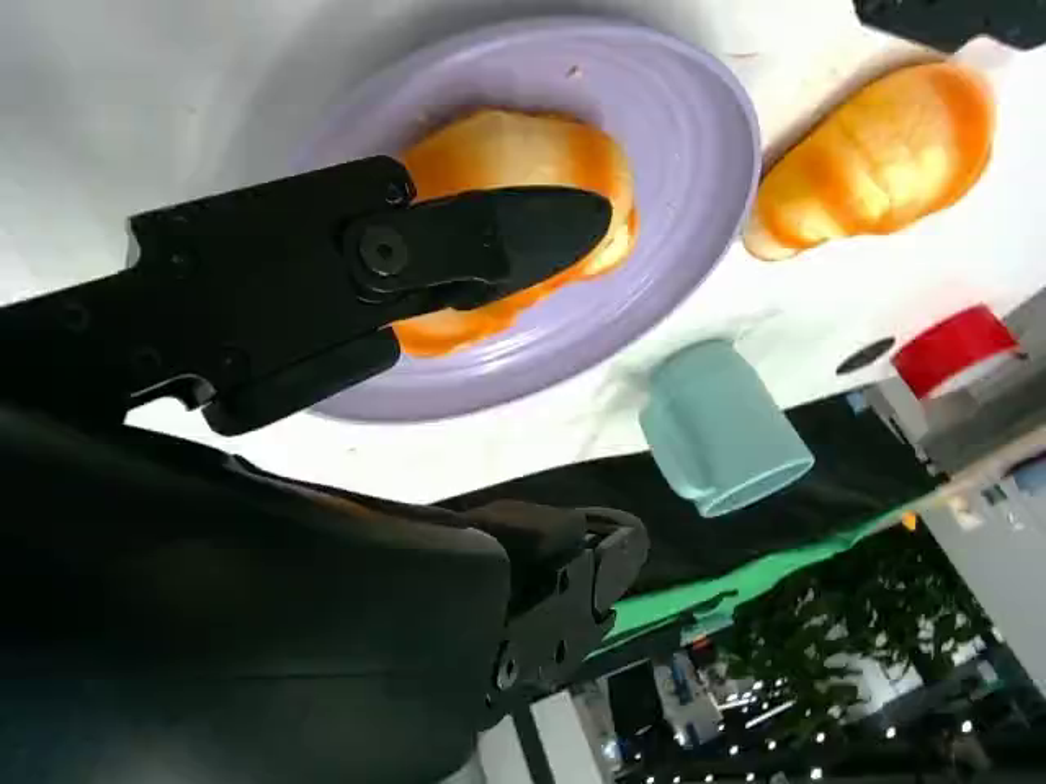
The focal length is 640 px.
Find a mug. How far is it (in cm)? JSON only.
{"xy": [728, 449], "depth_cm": 38.4}
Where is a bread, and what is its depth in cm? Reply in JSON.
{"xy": [899, 154], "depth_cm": 24.8}
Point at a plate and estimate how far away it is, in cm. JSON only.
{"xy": [659, 93], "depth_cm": 20.3}
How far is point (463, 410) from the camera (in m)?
0.318
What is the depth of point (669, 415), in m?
0.405
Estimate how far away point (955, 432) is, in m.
1.775
